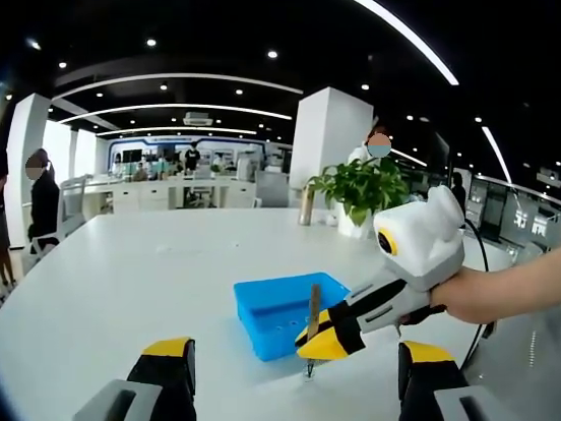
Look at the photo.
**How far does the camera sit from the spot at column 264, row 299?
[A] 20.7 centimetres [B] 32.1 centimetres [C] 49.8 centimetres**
B

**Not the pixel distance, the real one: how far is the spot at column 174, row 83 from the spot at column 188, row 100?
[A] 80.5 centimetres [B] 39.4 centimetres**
A

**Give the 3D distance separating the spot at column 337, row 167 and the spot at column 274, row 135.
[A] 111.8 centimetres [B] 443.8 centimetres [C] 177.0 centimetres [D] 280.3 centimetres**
B

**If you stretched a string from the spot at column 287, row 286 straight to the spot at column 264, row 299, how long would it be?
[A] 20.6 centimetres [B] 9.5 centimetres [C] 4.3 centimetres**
C

